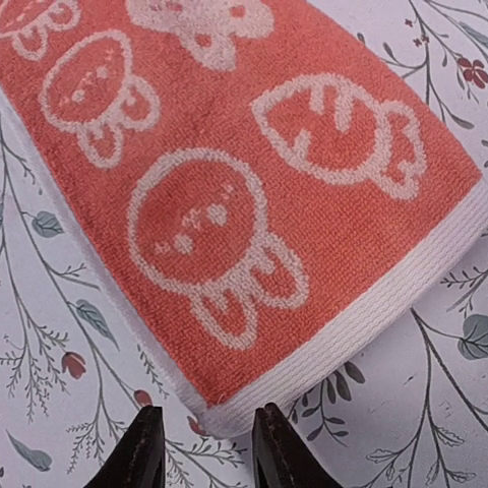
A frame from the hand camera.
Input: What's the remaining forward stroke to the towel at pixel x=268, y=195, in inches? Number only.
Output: 1.7
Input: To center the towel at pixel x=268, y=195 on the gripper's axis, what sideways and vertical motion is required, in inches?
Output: right 0.8, then up 2.1
